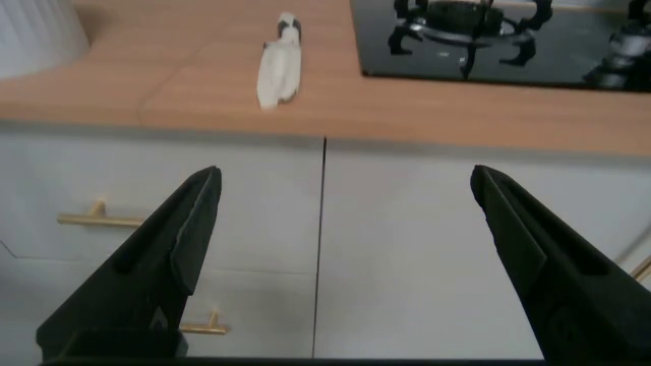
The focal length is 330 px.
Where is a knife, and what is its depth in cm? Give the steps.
Location: (279, 64)
Edge pixels: (261, 58), (300, 64)
Span in pixels = √((300 - 261)² + (64 - 58)²) = 39 px
True span ≈ 3.8 cm
Depth = focal length · true span / span in pixels = 330 · 3.8 / 39 = 32.2 cm
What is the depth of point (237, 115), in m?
0.285
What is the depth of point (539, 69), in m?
0.370
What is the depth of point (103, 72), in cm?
32.8
